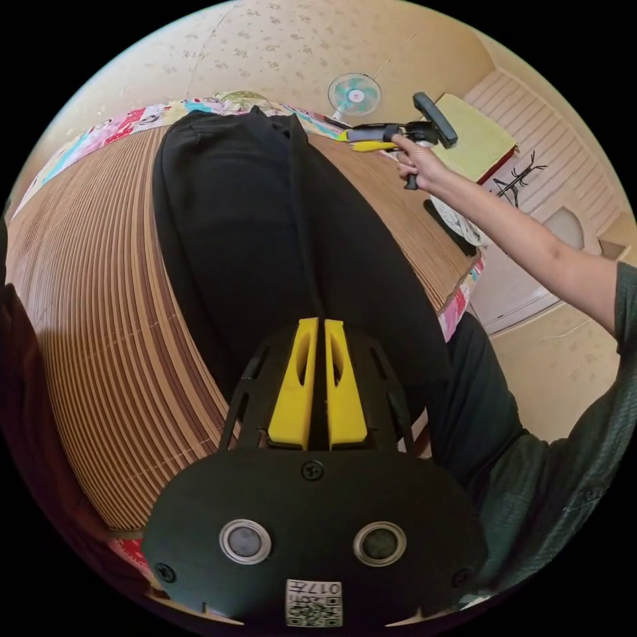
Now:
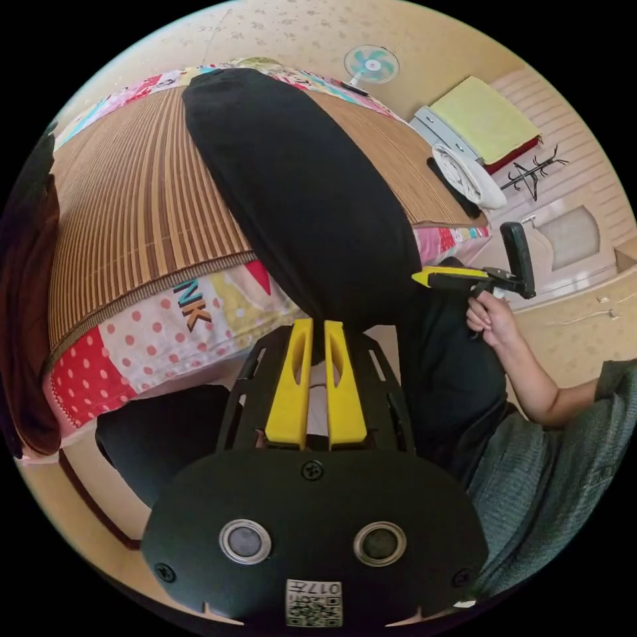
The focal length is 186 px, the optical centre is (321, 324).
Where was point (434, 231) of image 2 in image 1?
[453, 303]
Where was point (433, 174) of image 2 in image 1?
[432, 219]
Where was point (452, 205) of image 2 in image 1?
[454, 251]
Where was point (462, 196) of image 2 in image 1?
[460, 237]
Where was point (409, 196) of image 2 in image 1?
[429, 270]
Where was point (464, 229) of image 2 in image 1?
[468, 276]
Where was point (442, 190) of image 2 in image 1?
[443, 236]
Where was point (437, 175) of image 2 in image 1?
[436, 219]
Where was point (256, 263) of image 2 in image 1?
hidden
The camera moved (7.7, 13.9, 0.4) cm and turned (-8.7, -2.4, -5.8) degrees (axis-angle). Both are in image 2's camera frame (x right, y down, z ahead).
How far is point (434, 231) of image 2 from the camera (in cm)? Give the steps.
Same point in image 1: (453, 303)
Lens distortion: too large to triangulate
Estimated depth ≈ 35.1 cm
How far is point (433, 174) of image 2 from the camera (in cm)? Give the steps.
Same point in image 1: (432, 219)
Lens distortion: too large to triangulate
Estimated depth ≈ 52.7 cm
